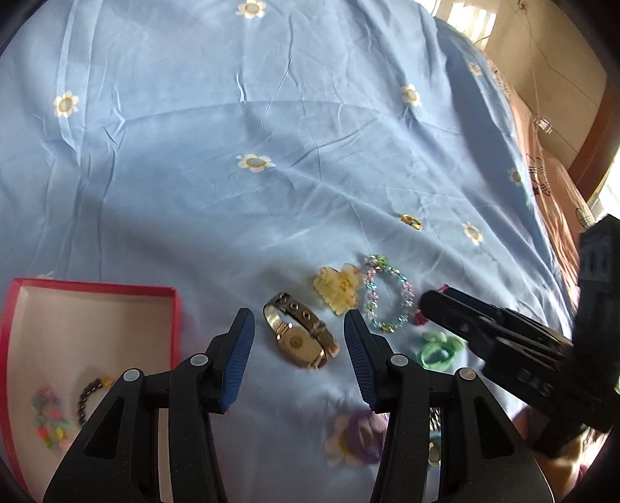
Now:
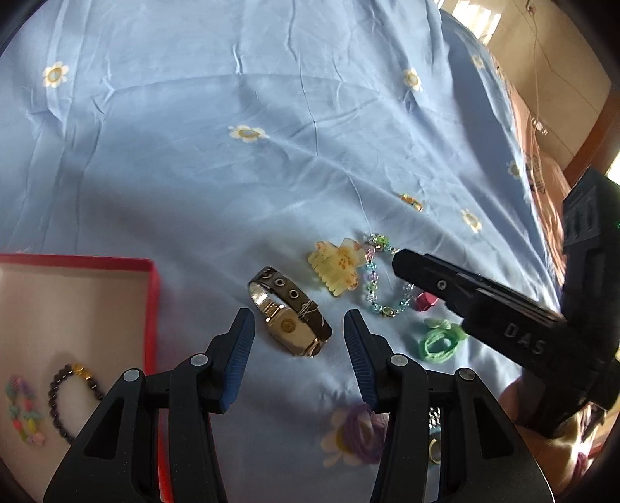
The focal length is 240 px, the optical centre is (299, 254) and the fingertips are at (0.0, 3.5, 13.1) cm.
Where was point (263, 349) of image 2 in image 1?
[272, 362]
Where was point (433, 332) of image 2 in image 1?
[429, 345]
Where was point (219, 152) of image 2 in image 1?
[229, 183]
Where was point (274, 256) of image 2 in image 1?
[283, 282]
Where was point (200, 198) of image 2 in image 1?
[213, 229]
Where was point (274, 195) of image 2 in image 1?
[281, 224]
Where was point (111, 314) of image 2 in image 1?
[138, 335]
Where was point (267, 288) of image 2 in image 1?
[283, 311]
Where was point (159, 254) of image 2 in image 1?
[179, 281]
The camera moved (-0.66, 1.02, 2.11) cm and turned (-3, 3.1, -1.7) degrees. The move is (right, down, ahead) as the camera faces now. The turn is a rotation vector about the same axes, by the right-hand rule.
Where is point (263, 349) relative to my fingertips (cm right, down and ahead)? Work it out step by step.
In image 1: (272, 362)
Lens distortion: small
Without the rotation = (272, 362) rotated by (3, -3.1, 1.7) degrees = (257, 347)
Shift in x = 257 - 263 = -6 px, too small to triangulate
Depth by eye: about 14.6 cm
Right of the camera: about -2.4 cm
Down from the camera: about 6.2 cm
Offset = (right, down, depth) - fingertips = (-2.4, 6.2, 14.6) - (0.0, 3.5, 13.1) = (-2.4, 2.7, 1.5) cm
Between the fingers? no
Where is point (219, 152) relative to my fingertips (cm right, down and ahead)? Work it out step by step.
In image 1: (229, 183)
Lens distortion: too large to triangulate
Depth by eye: about 22.0 cm
Right of the camera: about -8.2 cm
Down from the camera: about -10.5 cm
Offset = (right, down, depth) - fingertips = (-8.2, -10.5, 22.0) - (0.0, 3.5, 13.1) = (-8.2, -14.0, 8.9) cm
Between the fingers? no
